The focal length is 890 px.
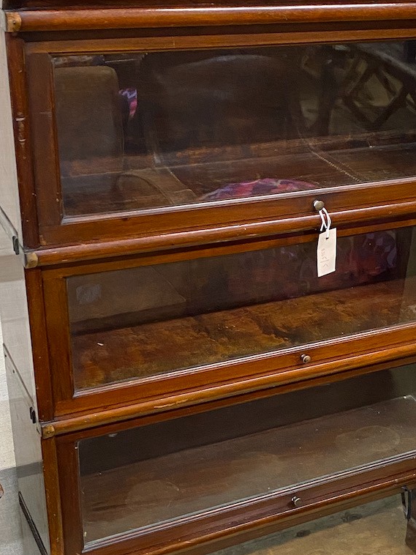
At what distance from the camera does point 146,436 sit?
1.52 m

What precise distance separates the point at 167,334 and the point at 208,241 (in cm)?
23

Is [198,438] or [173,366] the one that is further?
[198,438]

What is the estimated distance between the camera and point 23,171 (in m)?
1.06

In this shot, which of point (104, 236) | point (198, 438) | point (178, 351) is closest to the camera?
point (104, 236)

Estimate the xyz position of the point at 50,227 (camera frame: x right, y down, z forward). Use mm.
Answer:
(-184, -57, 1093)

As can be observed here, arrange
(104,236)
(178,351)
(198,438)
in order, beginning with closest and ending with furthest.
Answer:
(104,236) → (178,351) → (198,438)

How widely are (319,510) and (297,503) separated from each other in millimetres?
53

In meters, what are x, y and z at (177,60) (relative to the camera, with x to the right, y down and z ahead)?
(-0.04, -0.27, 1.18)

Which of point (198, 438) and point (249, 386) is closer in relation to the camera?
point (249, 386)

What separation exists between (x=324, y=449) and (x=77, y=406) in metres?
0.55

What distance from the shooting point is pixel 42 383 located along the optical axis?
46.5 inches

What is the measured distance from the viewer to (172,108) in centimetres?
123

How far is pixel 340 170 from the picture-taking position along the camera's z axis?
1.31m

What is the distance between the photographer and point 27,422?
4.50ft

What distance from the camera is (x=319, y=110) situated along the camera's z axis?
51.9 inches

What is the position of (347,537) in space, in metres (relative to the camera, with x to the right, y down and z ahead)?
(0.28, 0.52, 1.74)

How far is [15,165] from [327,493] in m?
0.79

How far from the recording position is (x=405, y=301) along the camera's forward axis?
149cm

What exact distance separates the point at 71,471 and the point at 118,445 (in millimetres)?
207

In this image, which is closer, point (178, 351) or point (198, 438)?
point (178, 351)

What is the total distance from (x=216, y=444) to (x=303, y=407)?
0.63ft

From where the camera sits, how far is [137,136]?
3.94 ft
